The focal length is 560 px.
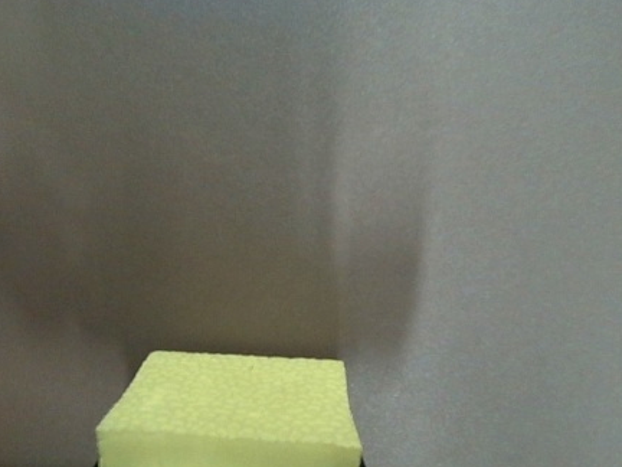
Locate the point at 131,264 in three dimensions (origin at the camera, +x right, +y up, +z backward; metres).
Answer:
(-0.058, -0.010, -0.176)

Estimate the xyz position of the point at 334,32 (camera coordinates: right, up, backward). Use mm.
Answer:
(7, 59, -169)

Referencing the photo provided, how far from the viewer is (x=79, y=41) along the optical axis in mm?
169

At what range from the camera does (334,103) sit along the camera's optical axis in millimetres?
171

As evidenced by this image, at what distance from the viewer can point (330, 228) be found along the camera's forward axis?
0.575ft

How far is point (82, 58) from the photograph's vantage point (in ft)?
0.555

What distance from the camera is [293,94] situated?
171 millimetres

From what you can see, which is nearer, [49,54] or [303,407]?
[303,407]

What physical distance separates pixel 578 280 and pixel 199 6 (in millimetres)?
143

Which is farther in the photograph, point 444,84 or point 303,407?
point 444,84

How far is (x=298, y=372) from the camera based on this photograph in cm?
15.0

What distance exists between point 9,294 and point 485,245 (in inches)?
6.10

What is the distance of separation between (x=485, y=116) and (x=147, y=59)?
0.339 feet

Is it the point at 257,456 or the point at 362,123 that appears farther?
the point at 362,123

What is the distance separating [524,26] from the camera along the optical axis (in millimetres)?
169

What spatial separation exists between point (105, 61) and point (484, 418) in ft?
0.542

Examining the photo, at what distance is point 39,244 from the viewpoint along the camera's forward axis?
176 mm

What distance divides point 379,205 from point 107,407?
0.369 ft

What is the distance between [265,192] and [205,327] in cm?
4.8

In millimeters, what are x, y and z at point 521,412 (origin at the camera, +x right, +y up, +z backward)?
(68, -58, -183)

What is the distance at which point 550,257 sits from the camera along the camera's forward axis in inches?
6.96
